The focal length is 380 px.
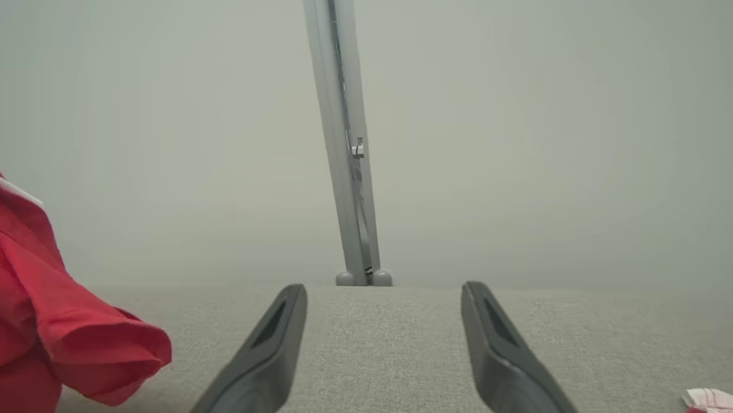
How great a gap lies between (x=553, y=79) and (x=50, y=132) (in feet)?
3.195

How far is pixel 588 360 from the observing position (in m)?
0.297

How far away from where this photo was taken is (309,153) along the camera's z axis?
0.720 meters

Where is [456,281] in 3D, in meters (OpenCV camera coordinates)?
(0.175, 0.147, 0.737)

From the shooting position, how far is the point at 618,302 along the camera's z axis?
1.262 feet

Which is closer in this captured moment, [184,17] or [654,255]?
[654,255]

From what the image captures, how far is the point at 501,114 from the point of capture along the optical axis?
2.051 feet

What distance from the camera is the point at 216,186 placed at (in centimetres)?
78.7

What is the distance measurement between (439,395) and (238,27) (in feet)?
2.122

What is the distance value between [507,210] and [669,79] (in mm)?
288

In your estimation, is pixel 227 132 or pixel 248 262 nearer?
pixel 227 132

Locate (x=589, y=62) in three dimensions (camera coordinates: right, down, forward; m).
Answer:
(0.321, -0.207, 0.571)

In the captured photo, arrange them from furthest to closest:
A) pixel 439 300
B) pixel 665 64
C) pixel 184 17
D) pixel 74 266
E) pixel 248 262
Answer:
pixel 74 266 → pixel 248 262 → pixel 184 17 → pixel 665 64 → pixel 439 300

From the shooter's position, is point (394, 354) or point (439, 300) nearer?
point (394, 354)

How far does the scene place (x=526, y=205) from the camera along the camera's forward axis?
25.90 inches

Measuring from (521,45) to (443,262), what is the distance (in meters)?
0.380

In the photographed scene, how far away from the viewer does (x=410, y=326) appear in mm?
371

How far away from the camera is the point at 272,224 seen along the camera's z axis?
31.06 inches

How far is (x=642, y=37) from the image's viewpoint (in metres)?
0.544

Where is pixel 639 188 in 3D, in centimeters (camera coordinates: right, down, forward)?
(43.4, -3.0, 60.1)

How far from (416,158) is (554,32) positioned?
0.885 ft

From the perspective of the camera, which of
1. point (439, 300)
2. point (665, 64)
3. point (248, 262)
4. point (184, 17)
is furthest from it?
point (248, 262)

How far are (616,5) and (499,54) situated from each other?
6.32 inches
